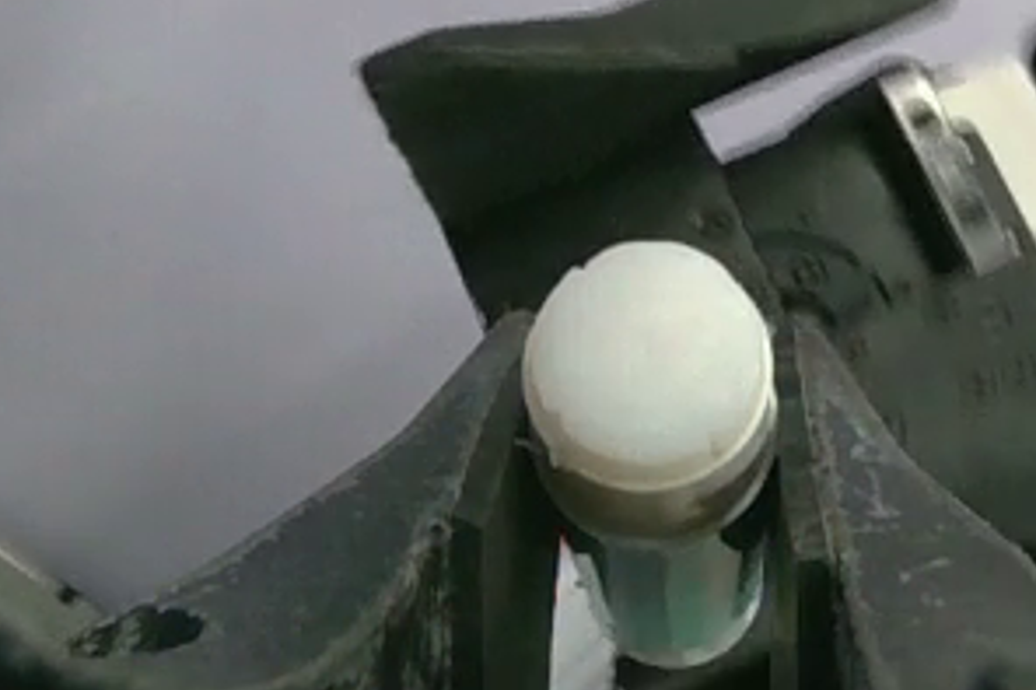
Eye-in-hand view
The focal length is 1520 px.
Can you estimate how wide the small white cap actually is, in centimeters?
1.8 cm
